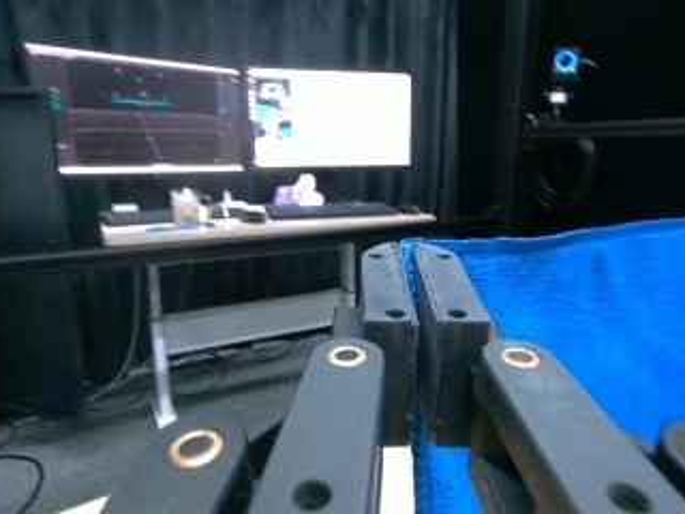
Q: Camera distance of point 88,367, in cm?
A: 183.1 centimetres
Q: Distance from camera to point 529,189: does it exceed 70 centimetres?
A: Yes
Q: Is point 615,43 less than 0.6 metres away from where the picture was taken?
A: No
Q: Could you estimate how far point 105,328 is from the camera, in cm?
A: 183.2 centimetres
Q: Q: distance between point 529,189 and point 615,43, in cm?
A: 47.7 centimetres
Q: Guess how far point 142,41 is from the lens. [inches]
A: 68.9 inches
